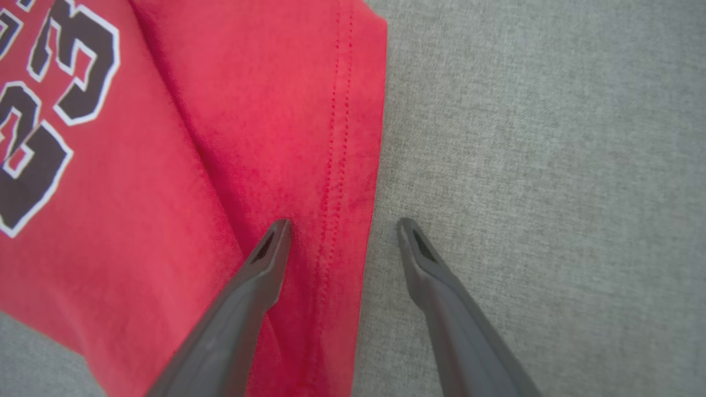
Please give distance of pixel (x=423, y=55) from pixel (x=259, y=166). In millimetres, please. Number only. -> 81
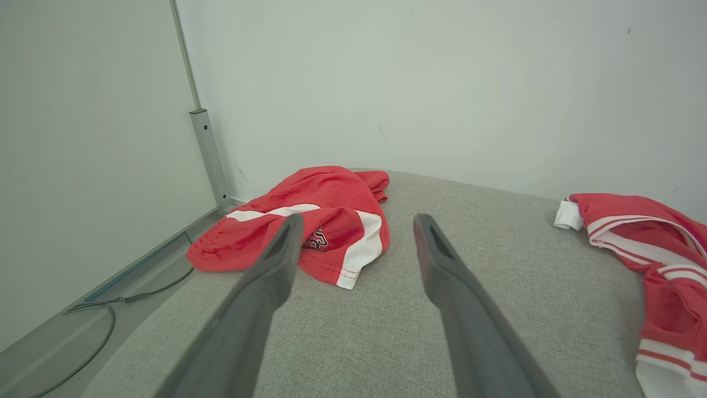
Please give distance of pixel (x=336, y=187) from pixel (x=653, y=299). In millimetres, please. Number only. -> 305
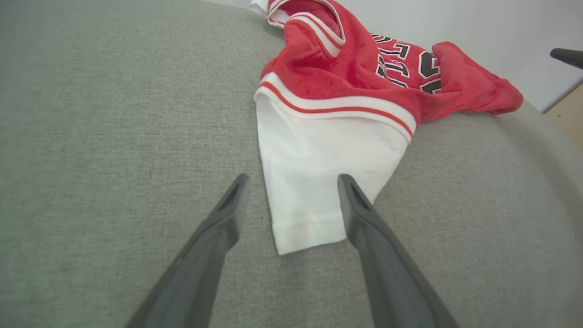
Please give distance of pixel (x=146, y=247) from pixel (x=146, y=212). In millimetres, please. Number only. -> 17
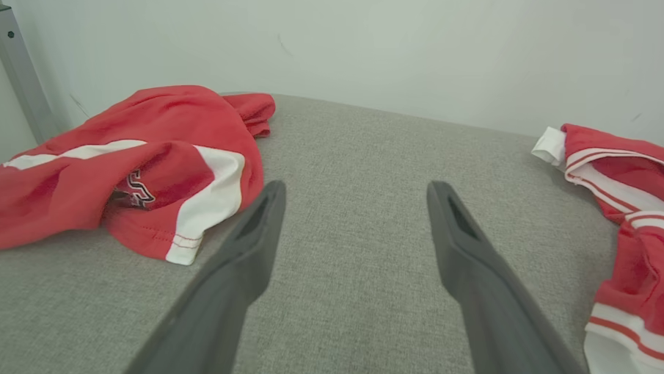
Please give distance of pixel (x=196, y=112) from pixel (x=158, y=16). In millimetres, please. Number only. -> 380
